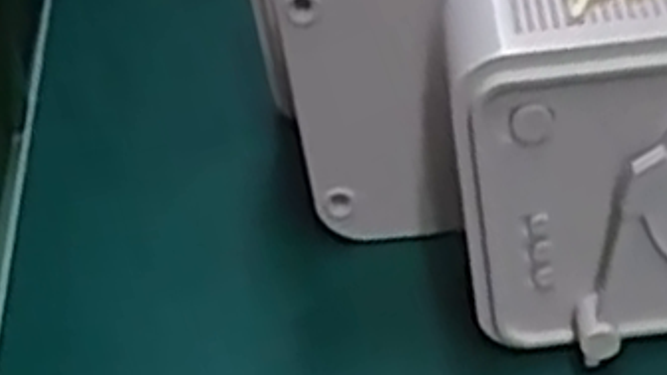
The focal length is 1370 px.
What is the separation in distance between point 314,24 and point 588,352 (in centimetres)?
11.7

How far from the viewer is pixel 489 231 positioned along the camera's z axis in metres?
0.34

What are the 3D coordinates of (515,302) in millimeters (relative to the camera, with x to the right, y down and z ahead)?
(48, 30, 360)

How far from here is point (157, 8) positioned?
1.910ft

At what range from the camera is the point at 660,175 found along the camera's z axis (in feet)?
1.05

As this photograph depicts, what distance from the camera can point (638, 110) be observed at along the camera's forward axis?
320 millimetres

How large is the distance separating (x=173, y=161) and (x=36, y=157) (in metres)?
0.06

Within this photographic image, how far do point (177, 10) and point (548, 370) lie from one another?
28.8 centimetres

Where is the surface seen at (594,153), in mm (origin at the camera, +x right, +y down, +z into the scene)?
(63, -8, 329)

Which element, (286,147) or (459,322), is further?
(286,147)

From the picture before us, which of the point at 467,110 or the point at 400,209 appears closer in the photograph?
the point at 467,110

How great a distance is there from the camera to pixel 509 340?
369 mm

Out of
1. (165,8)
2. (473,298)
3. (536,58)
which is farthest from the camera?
(165,8)

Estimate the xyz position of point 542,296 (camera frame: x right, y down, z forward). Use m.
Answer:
(0.055, 0.029, 0.358)

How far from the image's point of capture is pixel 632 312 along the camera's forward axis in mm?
355

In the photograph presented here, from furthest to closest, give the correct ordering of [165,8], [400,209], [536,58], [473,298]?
[165,8]
[400,209]
[473,298]
[536,58]

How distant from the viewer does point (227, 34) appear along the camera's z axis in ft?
2.00

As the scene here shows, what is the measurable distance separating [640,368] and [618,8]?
10.2 cm

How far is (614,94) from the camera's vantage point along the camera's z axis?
31.8cm

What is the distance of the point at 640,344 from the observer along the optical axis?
0.36 metres

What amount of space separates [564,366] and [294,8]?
0.400ft

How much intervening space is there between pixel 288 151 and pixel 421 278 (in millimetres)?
71

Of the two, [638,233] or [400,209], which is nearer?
[638,233]
